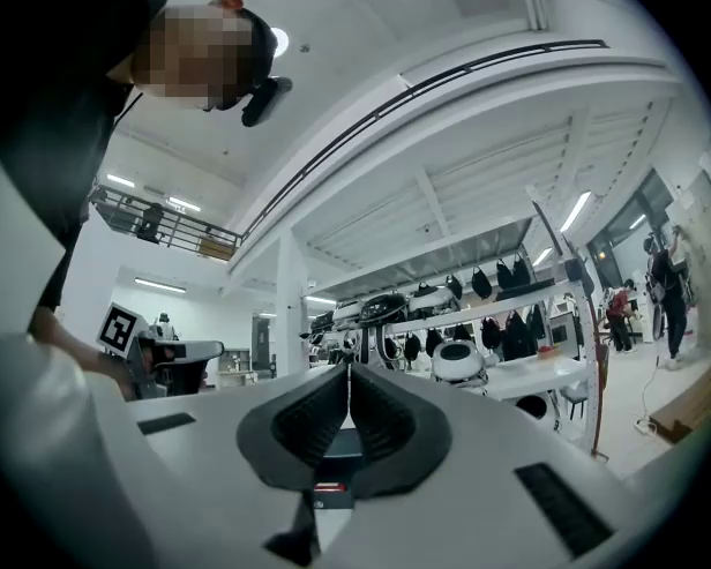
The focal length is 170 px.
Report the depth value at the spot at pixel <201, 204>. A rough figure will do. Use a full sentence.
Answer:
Looking through the camera, the spot at pixel <201, 204> is about 151 inches away.
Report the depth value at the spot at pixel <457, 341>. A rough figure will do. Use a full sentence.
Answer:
Looking through the camera, the spot at pixel <457, 341> is about 40 inches away.
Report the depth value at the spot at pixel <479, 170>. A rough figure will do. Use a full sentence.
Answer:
Looking through the camera, the spot at pixel <479, 170> is about 58 inches away.
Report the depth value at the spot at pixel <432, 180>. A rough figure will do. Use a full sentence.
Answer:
Looking through the camera, the spot at pixel <432, 180> is about 65 inches away.
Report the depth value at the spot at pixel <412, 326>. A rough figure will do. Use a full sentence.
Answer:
Looking through the camera, the spot at pixel <412, 326> is about 37 inches away.
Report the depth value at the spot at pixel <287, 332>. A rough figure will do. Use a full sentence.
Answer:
Looking through the camera, the spot at pixel <287, 332> is about 59 inches away.
